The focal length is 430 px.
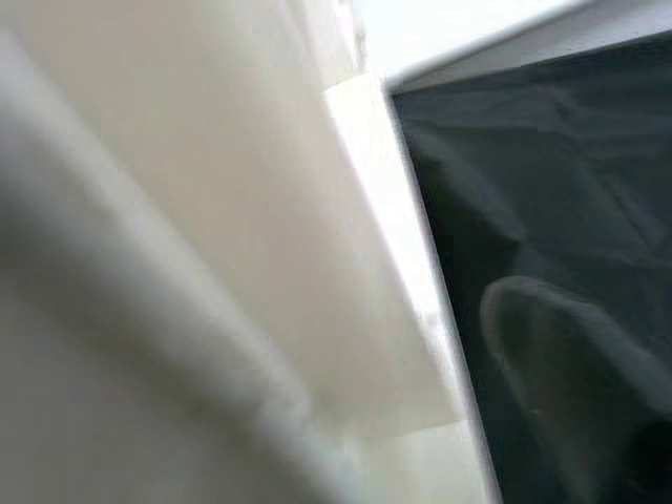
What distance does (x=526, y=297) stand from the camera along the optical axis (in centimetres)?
8.8

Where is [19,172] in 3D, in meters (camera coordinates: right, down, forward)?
(-0.083, -0.021, 0.110)

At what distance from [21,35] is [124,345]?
0.304 feet

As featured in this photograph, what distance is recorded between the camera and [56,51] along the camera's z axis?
126 mm

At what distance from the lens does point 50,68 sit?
0.124 meters

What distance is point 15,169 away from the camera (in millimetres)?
110

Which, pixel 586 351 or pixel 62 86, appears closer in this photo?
pixel 586 351

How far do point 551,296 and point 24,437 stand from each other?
11.7 centimetres

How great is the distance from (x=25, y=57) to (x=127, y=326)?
0.265 feet

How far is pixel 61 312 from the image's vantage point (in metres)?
0.108

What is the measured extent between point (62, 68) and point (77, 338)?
0.262ft

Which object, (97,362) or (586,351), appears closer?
(586,351)

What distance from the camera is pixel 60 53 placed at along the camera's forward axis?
5.01 inches

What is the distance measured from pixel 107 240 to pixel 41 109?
0.041 meters

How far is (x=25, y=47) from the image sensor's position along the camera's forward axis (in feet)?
0.395

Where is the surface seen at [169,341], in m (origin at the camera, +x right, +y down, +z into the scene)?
(-0.047, 0.025, 0.119)

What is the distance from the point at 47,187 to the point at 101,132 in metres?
0.025

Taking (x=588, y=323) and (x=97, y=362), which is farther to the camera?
(x=97, y=362)

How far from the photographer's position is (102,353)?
0.110 m

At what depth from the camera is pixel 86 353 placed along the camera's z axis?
0.108m

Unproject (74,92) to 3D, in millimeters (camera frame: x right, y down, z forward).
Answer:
(-79, -47, 126)
